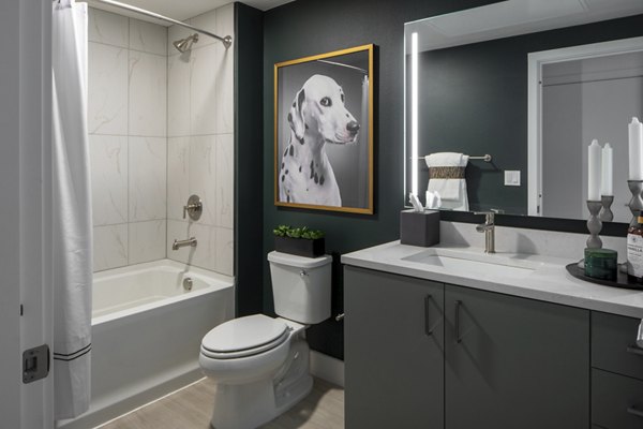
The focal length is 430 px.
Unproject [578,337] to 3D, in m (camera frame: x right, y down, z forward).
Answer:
(0.79, 0.38, 1.33)

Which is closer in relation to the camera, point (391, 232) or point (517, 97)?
point (517, 97)

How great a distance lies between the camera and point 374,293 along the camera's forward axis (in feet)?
5.94

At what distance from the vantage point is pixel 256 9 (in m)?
2.93

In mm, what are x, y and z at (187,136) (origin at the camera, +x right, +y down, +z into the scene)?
(-1008, -582, 3236)

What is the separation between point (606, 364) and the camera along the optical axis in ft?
4.23

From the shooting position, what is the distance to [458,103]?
6.96 ft

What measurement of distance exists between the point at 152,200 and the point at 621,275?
3.04 m

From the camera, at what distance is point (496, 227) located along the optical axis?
205cm

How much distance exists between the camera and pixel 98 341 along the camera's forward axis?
2.26 meters

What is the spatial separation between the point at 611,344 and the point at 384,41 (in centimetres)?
181

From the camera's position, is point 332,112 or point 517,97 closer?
point 517,97

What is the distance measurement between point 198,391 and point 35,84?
229 cm

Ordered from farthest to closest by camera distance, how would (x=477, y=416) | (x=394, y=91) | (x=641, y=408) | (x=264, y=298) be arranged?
(x=264, y=298) → (x=394, y=91) → (x=477, y=416) → (x=641, y=408)

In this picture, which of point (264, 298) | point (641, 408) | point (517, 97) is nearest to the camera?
point (641, 408)

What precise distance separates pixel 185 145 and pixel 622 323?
113 inches

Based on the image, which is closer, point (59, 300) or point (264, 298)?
point (59, 300)

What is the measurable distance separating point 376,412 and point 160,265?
7.23 ft

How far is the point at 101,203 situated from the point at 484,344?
272cm

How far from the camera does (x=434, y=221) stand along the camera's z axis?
214 cm

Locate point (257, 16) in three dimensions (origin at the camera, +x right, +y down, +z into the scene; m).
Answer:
(-0.44, -1.35, 2.95)

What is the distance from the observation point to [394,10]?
2332mm

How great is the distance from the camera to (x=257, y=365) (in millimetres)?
2102
